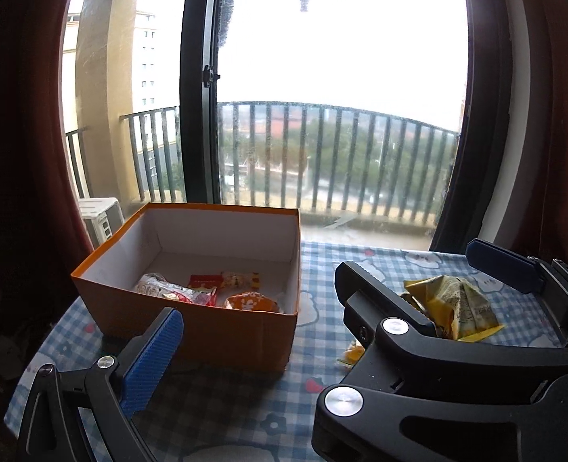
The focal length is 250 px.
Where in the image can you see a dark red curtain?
(26, 160)

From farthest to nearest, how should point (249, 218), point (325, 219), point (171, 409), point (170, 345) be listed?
point (325, 219) → point (249, 218) → point (171, 409) → point (170, 345)

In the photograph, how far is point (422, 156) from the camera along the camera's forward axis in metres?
0.621

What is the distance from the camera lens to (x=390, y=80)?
52.8cm

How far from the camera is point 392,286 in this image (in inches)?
16.68

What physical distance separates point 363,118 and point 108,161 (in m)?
2.298

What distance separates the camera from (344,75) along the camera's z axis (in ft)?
1.777

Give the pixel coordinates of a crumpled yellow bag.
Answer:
[454,306]

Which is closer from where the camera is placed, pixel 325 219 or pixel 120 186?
pixel 325 219

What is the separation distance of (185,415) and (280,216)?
33.2 centimetres

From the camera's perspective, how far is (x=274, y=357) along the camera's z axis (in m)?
0.255

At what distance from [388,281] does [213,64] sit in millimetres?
669

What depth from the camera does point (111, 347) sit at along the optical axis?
26.9 centimetres

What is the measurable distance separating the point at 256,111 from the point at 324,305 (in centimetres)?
51.9

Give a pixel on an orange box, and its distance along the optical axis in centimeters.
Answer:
[216,334], 23.9 centimeters

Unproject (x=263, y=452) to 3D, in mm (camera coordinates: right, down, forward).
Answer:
(-21, 230, 181)

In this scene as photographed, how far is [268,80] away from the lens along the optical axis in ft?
1.864

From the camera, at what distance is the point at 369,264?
48.1cm

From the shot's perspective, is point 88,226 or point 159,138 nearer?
point 88,226

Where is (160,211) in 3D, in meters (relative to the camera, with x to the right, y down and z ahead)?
(-0.236, -0.039, 0.433)
